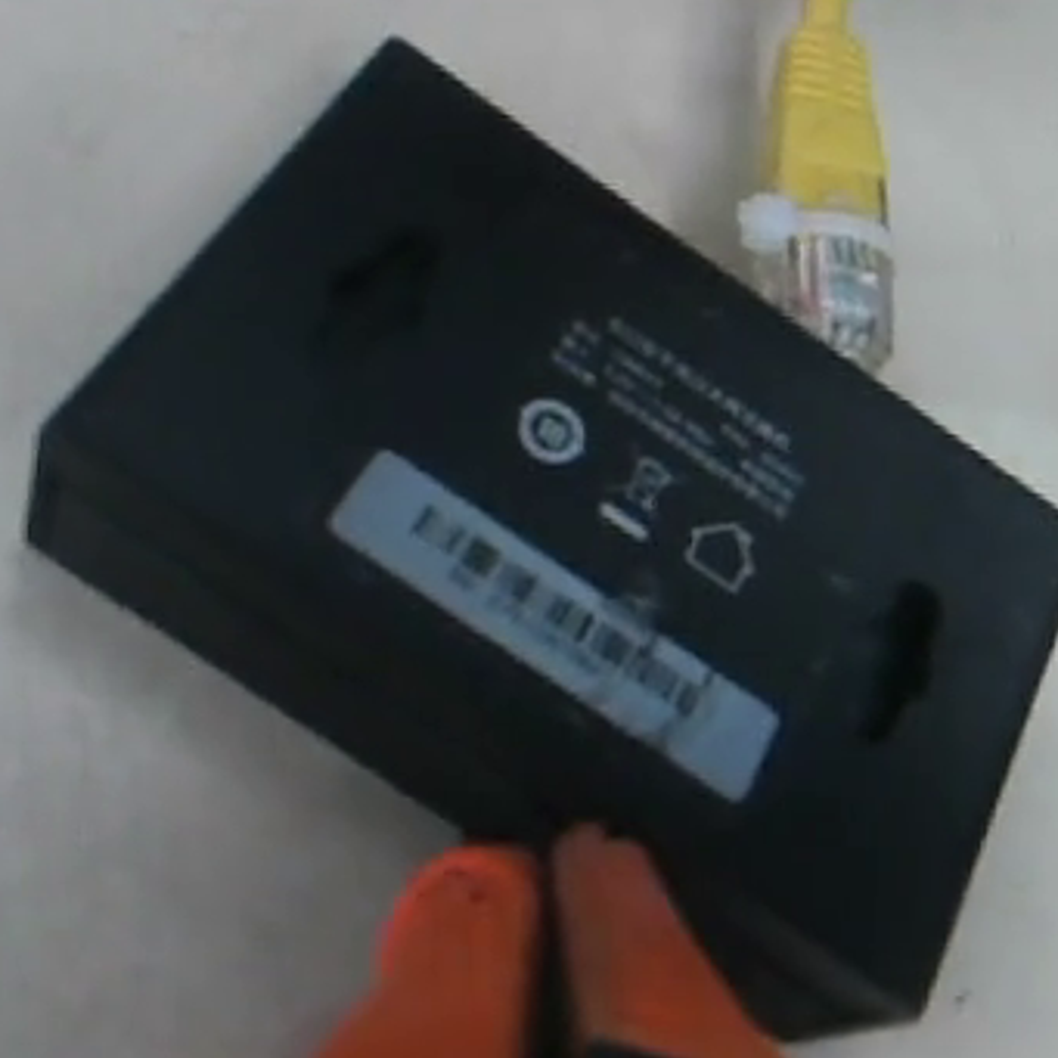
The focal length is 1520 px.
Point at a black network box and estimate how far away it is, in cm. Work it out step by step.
Pixel: (451, 457)
Edges: (188, 274), (991, 809)
Size in the image = √((991 − 188)² + (809 − 274)²) = 965 px
Real size ≈ 7.6 cm
Distance = focal length × real size / size in the image = 1520 × 7.6 / 965 = 12.0 cm
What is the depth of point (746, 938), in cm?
11.7
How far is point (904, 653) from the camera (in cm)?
12.5
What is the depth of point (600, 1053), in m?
0.09
